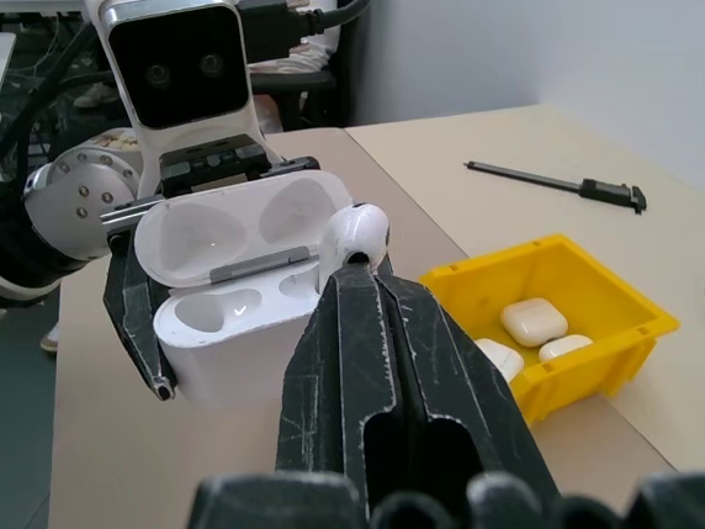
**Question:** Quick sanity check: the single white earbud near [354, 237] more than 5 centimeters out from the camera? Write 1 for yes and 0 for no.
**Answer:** 1

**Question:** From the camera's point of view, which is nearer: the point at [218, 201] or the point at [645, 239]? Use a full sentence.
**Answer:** Comparing how far the point at [218, 201] and the point at [645, 239] are from the camera, the nearer is the point at [218, 201].

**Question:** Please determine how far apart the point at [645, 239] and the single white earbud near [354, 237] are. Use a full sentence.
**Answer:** The direct distance between the point at [645, 239] and the single white earbud near [354, 237] works out to 55.4 centimeters.

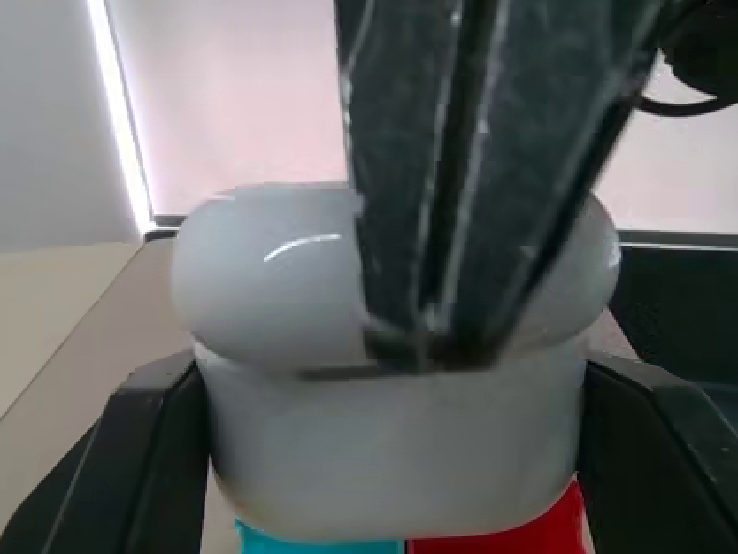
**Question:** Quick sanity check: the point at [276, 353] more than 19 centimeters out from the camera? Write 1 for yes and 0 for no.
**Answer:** 0

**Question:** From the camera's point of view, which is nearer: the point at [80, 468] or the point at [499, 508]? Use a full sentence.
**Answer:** Comparing how far the point at [80, 468] and the point at [499, 508] are from the camera, the nearer is the point at [80, 468].

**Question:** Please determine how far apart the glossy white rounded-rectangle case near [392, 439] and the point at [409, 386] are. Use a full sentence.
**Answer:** The direct distance between the glossy white rounded-rectangle case near [392, 439] and the point at [409, 386] works out to 0.8 centimeters.

